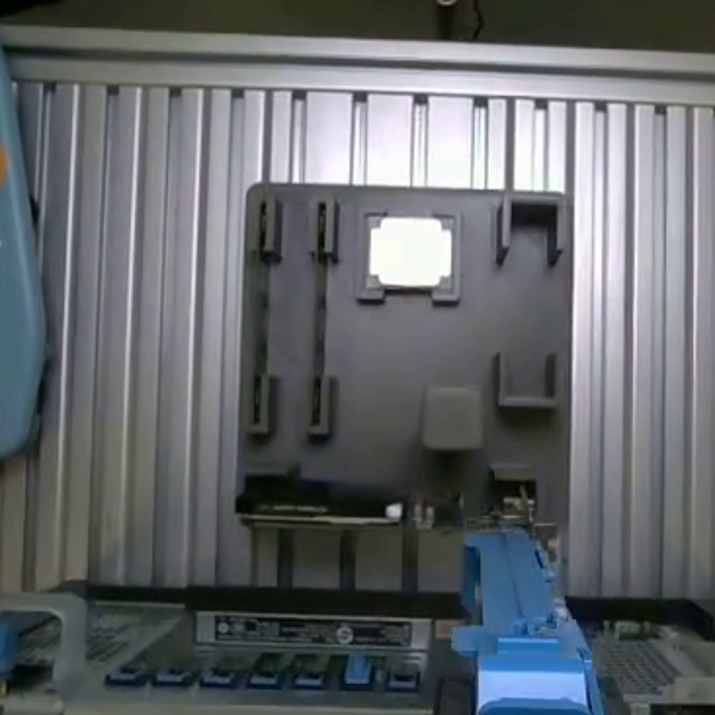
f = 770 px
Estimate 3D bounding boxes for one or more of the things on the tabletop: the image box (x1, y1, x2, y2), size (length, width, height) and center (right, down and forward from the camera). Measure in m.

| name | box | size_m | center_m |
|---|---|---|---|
| black plastic fixture tray | [236, 186, 572, 526] | [0.202, 0.201, 0.142] | [0.026, -0.012, 0.421] |

